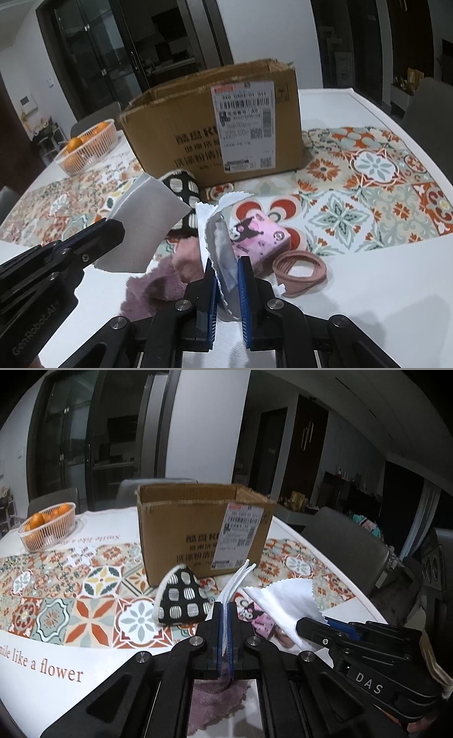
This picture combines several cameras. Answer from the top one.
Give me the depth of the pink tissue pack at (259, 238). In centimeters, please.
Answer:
19.9 cm.
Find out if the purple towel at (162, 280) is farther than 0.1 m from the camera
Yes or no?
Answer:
Yes.
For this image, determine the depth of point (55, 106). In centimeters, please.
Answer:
154.2 cm.
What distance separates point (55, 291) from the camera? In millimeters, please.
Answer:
61 mm.
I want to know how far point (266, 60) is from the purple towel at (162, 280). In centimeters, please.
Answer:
36.3 cm.
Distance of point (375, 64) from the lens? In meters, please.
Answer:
1.953 m.
